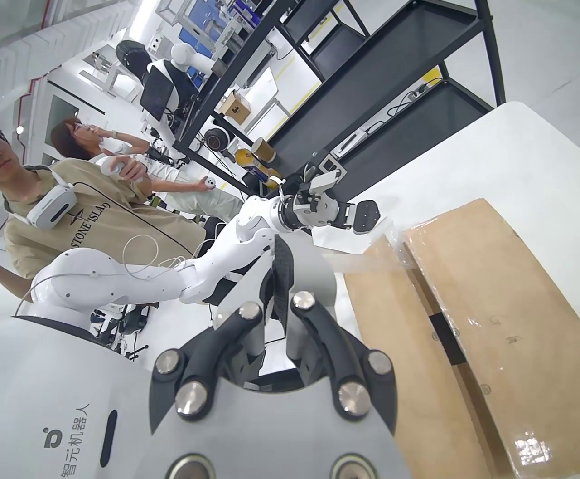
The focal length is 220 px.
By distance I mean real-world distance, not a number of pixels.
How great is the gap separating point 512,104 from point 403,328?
56.6 centimetres

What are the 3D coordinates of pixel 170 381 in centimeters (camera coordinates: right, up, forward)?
(-3.3, -4.2, 6.2)

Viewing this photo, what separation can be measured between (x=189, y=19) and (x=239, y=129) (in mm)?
3327

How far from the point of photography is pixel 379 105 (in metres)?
0.592

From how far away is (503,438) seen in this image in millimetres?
187

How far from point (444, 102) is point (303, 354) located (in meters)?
1.092

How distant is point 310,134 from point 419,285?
0.647m

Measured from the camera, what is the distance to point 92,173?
761 millimetres

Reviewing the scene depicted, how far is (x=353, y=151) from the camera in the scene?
1.008 meters

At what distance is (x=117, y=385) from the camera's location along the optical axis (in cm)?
30.5

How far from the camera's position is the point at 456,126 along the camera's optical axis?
28.88 inches

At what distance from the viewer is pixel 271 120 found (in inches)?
65.33

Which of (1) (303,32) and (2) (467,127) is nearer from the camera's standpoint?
(2) (467,127)

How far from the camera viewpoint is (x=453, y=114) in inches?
29.67

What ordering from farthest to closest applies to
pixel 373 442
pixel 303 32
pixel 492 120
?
1. pixel 303 32
2. pixel 492 120
3. pixel 373 442

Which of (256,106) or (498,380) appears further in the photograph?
(256,106)

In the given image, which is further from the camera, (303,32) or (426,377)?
(303,32)

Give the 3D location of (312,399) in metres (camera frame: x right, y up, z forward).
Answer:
(0.007, -0.043, 0.057)

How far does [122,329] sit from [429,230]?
3112 mm

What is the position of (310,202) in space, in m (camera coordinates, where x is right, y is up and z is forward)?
(0.040, 0.054, 0.355)

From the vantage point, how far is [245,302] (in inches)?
3.33

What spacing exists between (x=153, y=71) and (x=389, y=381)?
1.710 metres

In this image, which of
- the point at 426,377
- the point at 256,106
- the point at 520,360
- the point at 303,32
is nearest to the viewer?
the point at 520,360
